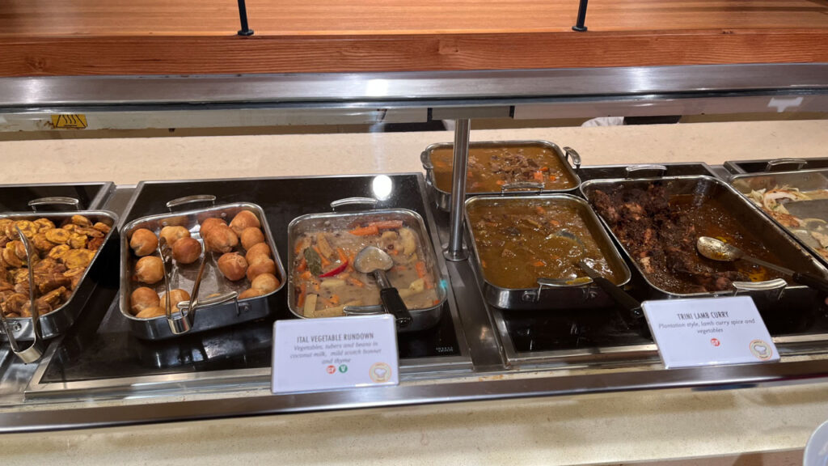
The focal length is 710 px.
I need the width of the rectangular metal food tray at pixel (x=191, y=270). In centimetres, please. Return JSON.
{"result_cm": 31.0}

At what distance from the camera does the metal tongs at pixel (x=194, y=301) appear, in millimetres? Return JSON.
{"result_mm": 1266}

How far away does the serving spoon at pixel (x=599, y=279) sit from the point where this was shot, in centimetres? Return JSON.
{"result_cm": 132.9}

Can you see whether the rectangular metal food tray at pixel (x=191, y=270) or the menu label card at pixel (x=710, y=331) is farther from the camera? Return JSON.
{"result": "rectangular metal food tray"}

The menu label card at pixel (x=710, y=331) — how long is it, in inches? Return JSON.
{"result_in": 8.1}

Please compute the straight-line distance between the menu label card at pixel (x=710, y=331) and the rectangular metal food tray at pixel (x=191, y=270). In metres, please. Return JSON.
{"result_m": 0.986}

